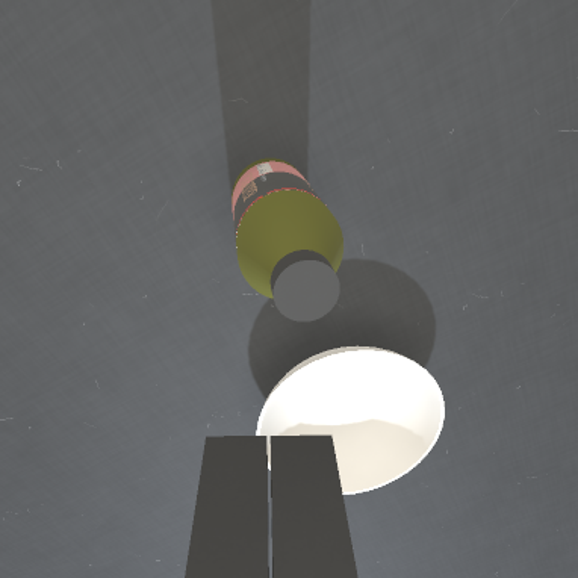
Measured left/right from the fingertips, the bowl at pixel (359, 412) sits 98 mm to the right.
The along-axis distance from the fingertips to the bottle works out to 136 mm.
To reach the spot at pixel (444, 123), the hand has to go right.
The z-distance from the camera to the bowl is 463 mm.
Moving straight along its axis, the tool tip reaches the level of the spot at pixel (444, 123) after 292 mm.
